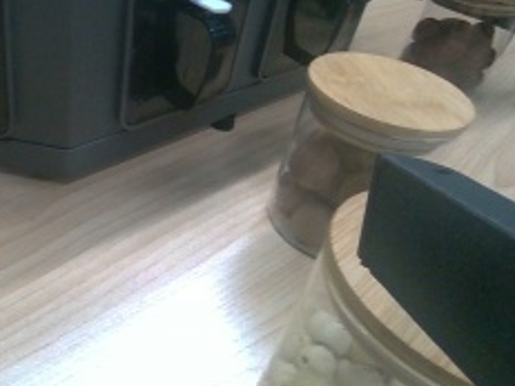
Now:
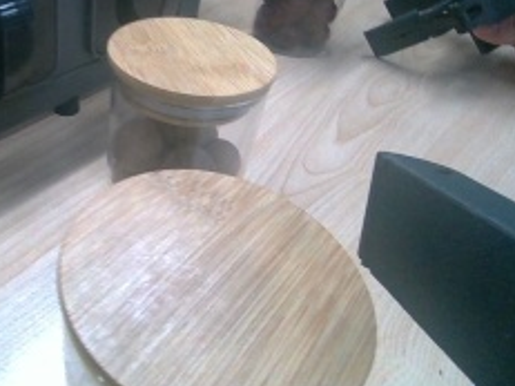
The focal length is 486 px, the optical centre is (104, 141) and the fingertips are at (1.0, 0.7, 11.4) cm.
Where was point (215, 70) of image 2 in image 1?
[415, 106]
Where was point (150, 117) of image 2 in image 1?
[344, 141]
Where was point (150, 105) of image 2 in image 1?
[349, 131]
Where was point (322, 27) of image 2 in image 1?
[475, 72]
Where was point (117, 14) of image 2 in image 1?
[284, 43]
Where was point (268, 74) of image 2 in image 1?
[468, 115]
